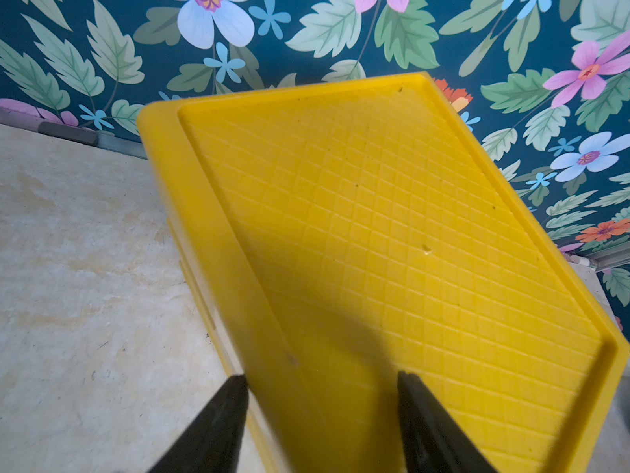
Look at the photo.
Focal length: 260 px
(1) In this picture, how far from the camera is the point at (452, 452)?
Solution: About 59 millimeters.
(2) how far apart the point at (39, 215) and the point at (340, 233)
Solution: About 329 millimeters.
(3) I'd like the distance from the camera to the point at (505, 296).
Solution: About 129 millimeters.
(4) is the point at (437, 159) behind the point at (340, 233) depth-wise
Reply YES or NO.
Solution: YES.
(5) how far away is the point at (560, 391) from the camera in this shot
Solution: About 119 millimeters.
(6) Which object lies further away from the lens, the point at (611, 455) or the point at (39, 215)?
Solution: The point at (611, 455).
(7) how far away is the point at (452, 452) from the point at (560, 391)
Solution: About 106 millimeters.
